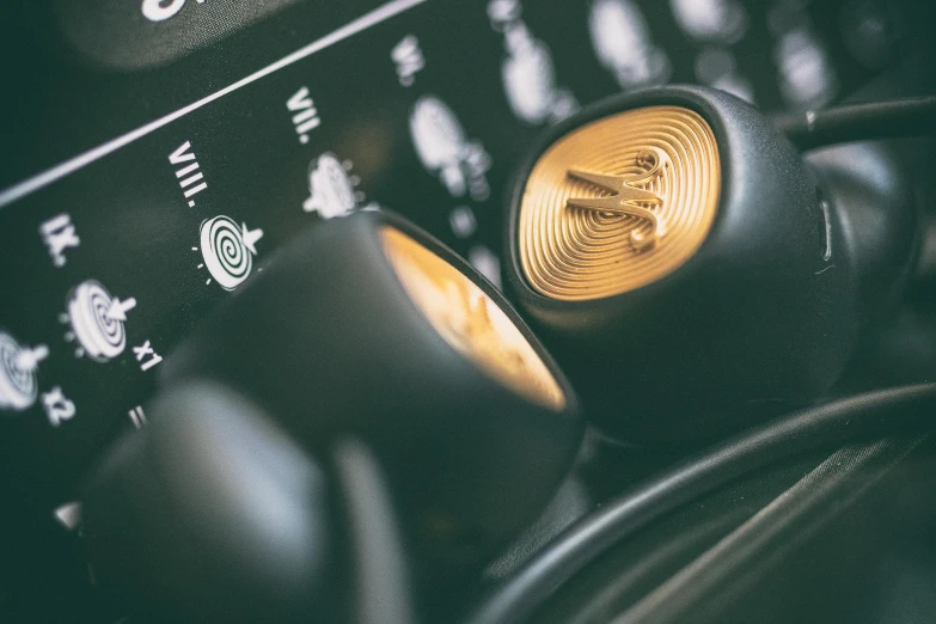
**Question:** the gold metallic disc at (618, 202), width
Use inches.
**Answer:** roughly 0.3 inches

